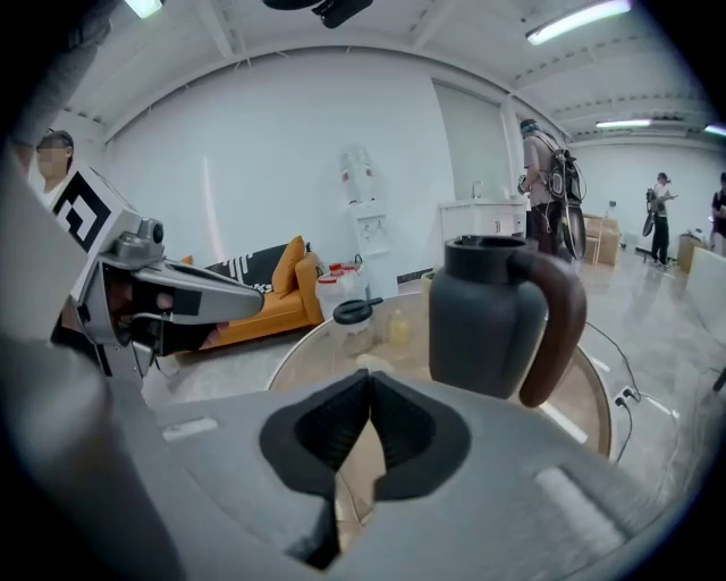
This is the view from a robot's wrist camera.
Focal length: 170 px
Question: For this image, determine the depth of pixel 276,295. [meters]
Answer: 1.020 meters

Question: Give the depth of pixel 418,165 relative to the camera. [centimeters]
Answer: 150.7 centimeters

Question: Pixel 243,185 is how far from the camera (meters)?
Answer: 1.212 meters

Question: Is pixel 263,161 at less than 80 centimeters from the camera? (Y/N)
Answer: N

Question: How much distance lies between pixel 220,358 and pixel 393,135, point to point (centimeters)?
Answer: 248.9 centimeters

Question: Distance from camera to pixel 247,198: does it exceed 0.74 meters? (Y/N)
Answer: Y

